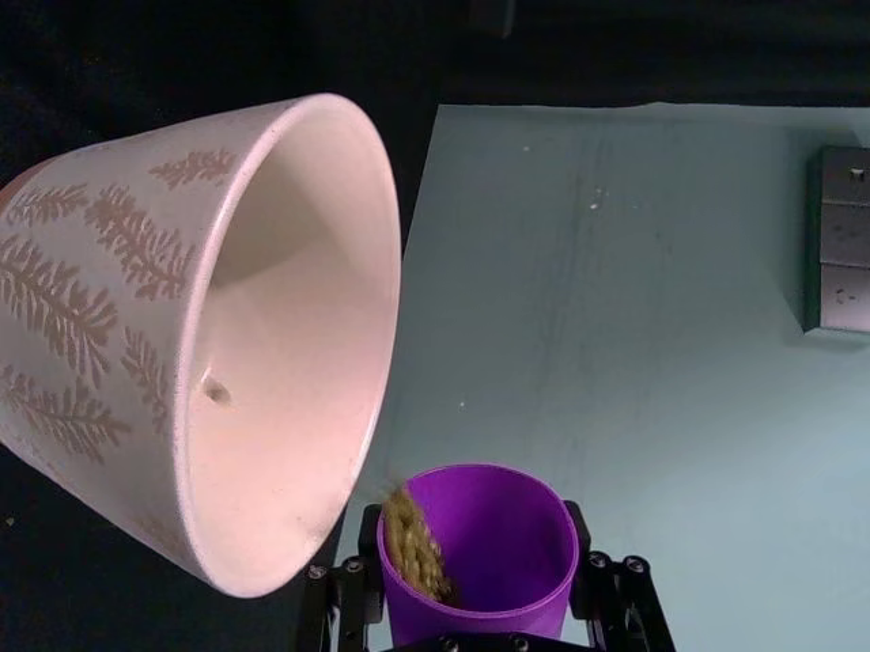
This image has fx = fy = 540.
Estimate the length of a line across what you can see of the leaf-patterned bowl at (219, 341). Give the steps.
Physical size ~ 10.0 cm
Edges: (200, 120), (200, 579)
Size in pixels = 579 - 120 = 459 px
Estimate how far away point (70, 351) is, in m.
0.105
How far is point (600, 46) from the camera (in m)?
0.768
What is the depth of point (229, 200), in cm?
9.7
